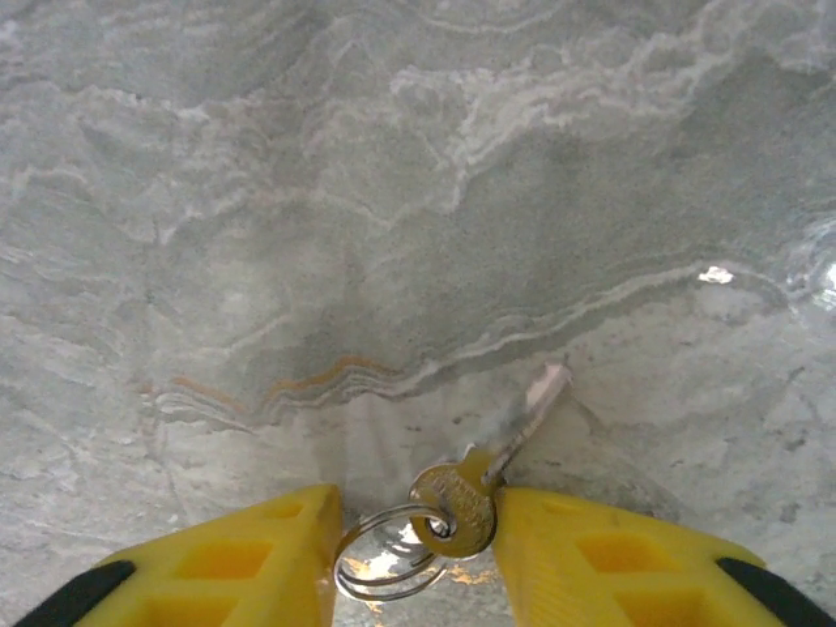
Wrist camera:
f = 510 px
What's the range from the camera to the brass key at 460,510? (in metres)
Answer:
Roughly 0.090 m.
distance left right from fingers to the brass key at 460,510? (in metres)
Answer:
Looks like 0.006 m to the right.
